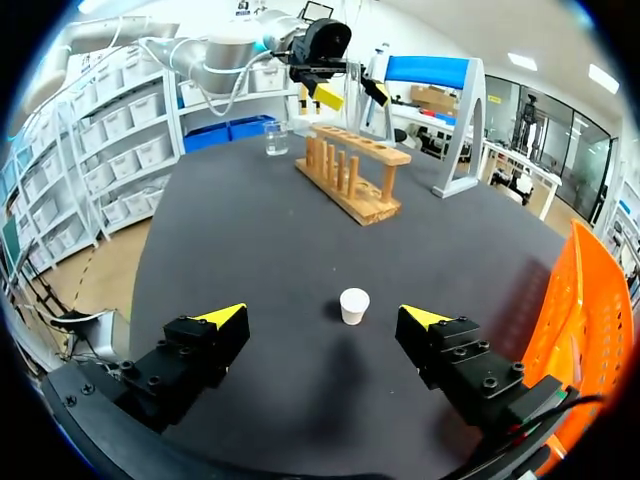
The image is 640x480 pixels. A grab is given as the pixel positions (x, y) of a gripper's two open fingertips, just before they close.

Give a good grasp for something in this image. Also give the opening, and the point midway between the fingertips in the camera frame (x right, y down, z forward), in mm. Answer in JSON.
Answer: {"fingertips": [[325, 308], [378, 317]], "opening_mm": 43, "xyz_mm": [22, 64, 159]}

